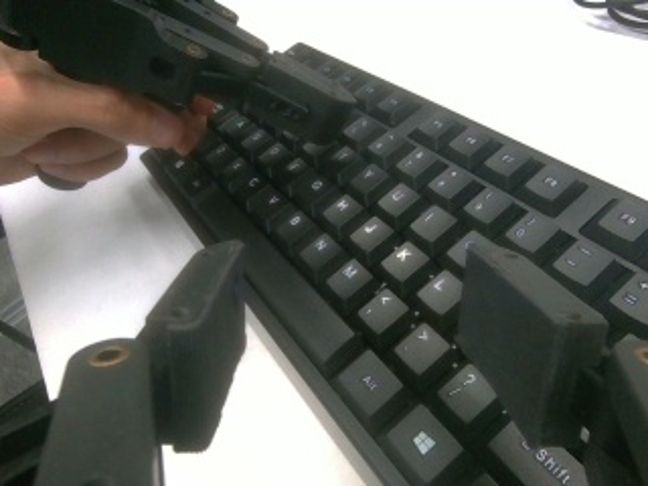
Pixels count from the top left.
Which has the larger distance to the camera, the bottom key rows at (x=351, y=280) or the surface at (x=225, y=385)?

the bottom key rows at (x=351, y=280)

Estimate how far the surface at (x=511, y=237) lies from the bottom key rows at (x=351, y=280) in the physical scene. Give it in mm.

about 58 mm

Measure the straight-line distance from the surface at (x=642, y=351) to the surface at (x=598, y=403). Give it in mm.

about 10 mm

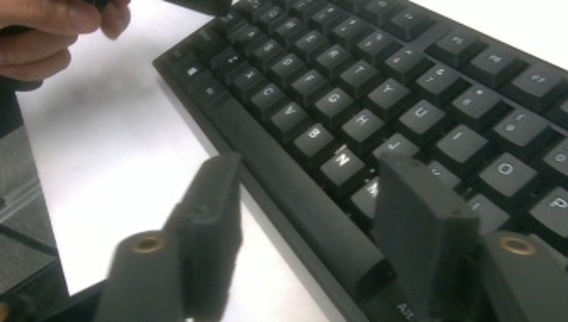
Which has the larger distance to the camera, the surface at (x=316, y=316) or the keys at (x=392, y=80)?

the keys at (x=392, y=80)

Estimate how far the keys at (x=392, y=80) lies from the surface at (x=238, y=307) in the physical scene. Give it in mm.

about 116 mm

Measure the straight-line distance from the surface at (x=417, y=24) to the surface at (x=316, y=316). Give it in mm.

about 140 mm

